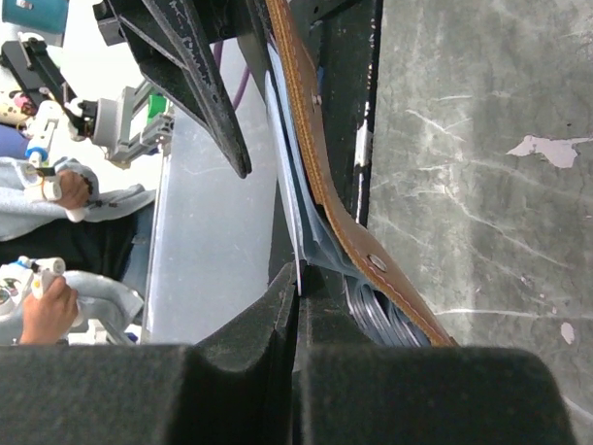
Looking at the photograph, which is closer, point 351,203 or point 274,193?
point 351,203

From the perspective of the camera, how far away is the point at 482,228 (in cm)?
21.6

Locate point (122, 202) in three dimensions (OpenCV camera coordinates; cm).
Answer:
(-41.7, -4.8, 103.4)

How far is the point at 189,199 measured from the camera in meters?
0.617

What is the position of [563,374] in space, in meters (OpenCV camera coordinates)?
(0.115, 0.065, 0.174)

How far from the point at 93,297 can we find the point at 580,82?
0.983 metres

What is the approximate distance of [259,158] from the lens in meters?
0.438

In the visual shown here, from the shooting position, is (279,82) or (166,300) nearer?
(279,82)

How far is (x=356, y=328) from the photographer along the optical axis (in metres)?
0.089

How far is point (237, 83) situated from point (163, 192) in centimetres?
30.8

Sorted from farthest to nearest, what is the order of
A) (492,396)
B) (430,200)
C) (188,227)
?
(188,227), (430,200), (492,396)

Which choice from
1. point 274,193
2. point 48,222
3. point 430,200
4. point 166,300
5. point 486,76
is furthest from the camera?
point 48,222

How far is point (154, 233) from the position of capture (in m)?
0.761

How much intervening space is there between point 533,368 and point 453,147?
0.737ft

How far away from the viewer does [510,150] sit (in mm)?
207

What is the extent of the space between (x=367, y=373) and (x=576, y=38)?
8.62 inches

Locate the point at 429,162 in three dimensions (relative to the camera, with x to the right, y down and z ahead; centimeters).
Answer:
(8.1, -3.6, 25.1)

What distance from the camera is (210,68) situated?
13.4cm

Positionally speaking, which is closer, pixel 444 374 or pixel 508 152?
pixel 444 374

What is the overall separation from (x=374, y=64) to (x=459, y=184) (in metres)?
0.125

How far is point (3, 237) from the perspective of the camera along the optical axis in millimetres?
1001

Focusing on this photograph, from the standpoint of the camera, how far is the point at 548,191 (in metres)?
0.188

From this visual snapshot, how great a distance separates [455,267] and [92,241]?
104.9cm
